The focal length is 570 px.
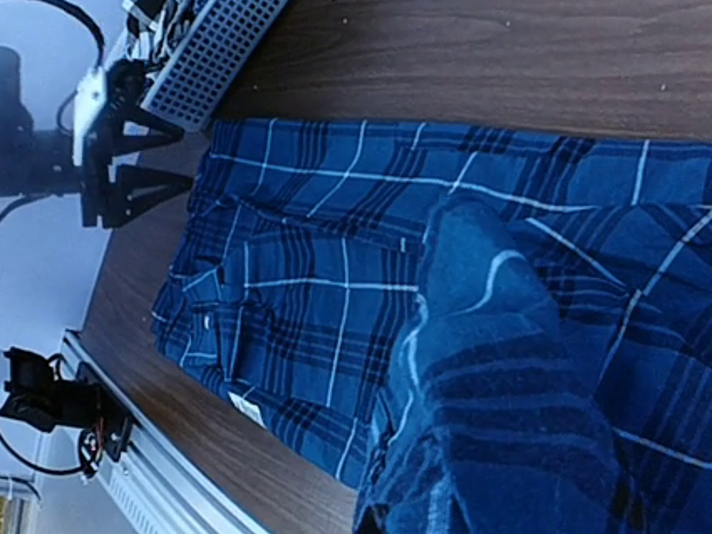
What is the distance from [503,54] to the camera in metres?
0.411

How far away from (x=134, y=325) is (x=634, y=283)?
603mm

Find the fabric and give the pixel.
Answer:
(520, 501)

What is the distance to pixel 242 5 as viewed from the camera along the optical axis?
59.7 cm

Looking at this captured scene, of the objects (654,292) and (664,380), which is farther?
(654,292)

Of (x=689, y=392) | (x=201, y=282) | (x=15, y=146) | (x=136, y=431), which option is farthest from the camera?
(x=136, y=431)

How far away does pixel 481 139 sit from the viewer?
1.272 feet

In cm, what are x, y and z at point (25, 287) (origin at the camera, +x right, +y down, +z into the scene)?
(-52.1, 3.9, 79.7)

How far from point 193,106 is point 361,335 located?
0.395m

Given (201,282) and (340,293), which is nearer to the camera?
(340,293)

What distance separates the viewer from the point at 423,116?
0.451 metres

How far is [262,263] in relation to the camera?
51.6 centimetres

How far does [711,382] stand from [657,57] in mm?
220

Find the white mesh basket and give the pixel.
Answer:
[227, 7]

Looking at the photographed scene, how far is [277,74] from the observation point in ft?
2.039

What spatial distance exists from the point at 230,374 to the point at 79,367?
408 millimetres

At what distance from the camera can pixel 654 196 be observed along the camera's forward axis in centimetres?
28.9

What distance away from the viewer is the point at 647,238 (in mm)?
282

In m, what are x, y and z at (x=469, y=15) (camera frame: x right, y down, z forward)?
(0.096, -0.213, 0.444)
